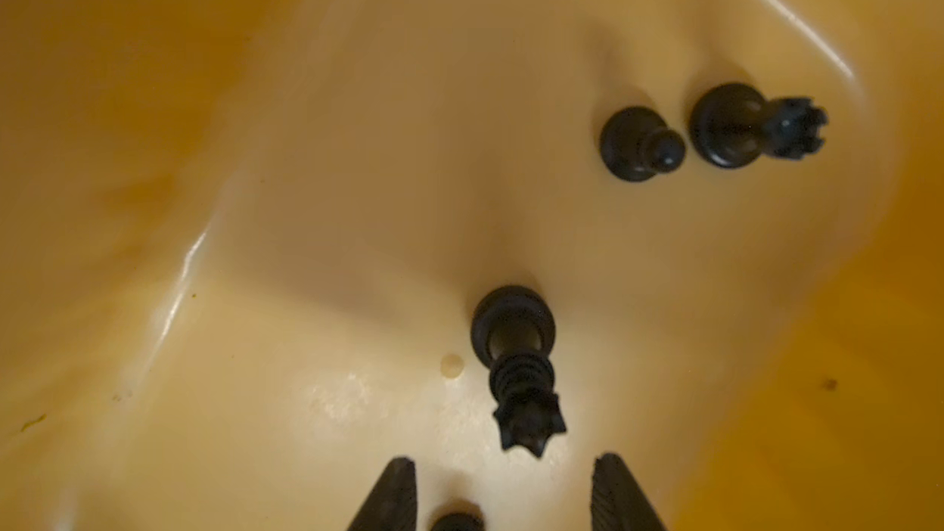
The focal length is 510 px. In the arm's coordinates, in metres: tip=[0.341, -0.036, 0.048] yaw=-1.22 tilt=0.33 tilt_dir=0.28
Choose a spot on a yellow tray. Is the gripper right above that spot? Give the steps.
Yellow tray: at (34, 75)
Going straight down, the gripper lands at: (500, 399)
Error right in the image: about -0.061 m
Error up in the image: about 0.069 m
Image right, in the arm's axes = (cos(yaw), sin(yaw)) = (cos(-1.22), sin(-1.22)) = (0.344, -0.939)
Image up, in the arm's axes = (-sin(yaw), cos(yaw)) = (0.939, 0.344)
Move = error right * image right + error up * image up = -0.061 * (0.344, -0.939) + 0.069 * (0.939, 0.344) = (0.044, 0.081) m
New position = tip + move = (0.341, -0.036) + (0.044, 0.081) = (0.385, 0.045) m
Length of the move = sqrt(0.044^2 + 0.081^2) = 0.092 m
Lined up (within 0.02 m)? 0.092 >= 0.02, so no
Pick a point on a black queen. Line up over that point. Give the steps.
Black queen: at (517, 366)
Going straight down, the gripper lands at: (500, 399)
Error right in the image: about 0.003 m
Error up in the image: about 0.020 m
Image right, in the arm's axes = (cos(yaw), sin(yaw)) = (cos(-1.22), sin(-1.22)) = (0.344, -0.939)
Image up, in the arm's axes = (-sin(yaw), cos(yaw)) = (0.939, 0.344)
Move = error right * image right + error up * image up = 0.003 * (0.344, -0.939) + 0.020 * (0.939, 0.344) = (0.020, 0.004) m
New position = tip + move = (0.341, -0.036) + (0.020, 0.004) = (0.361, -0.032) m
Length of the move = sqrt(0.020^2 + 0.004^2) = 0.02040 m
Lined up before moving (within 0.02 m)? 0.02040 >= 0.02, so no
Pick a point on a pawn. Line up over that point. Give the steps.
Pawn: at (640, 146)
Going straight down, the gripper lands at: (500, 399)
Error right in the image: about 0.028 m
Error up in the image: about 0.059 m
Image right, in the arm's axes = (cos(yaw), sin(yaw)) = (cos(-1.22), sin(-1.22)) = (0.344, -0.939)
Image up, in the arm's axes = (-sin(yaw), cos(yaw)) = (0.939, 0.344)
Move = error right * image right + error up * image up = 0.028 * (0.344, -0.939) + 0.059 * (0.939, 0.344) = (0.065, -0.006) m
New position = tip + move = (0.341, -0.036) + (0.065, -0.006) = (0.406, -0.042) m
Length of the move = sqrt(0.065^2 + (-0.006)^2) = 0.065 m
Lined up before moving (within 0.02 m)? 0.065 >= 0.02, so no
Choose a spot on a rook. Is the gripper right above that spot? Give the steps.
Rook: at (754, 131)
Going straight down, the gripper lands at: (500, 399)
Error right in the image: about 0.050 m
Error up in the image: about 0.061 m
Image right, in the arm's axes = (cos(yaw), sin(yaw)) = (cos(-1.22), sin(-1.22)) = (0.344, -0.939)
Image up, in the arm's axes = (-sin(yaw), cos(yaw)) = (0.939, 0.344)
Move = error right * image right + error up * image up = 0.050 * (0.344, -0.939) + 0.061 * (0.939, 0.344) = (0.074, -0.026) m
New position = tip + move = (0.341, -0.036) + (0.074, -0.026) = (0.415, -0.062) m
Length of the move = sqrt(0.074^2 + (-0.026)^2) = 0.078 m
Lined up (within 0.02 m)? 0.078 >= 0.02, so no
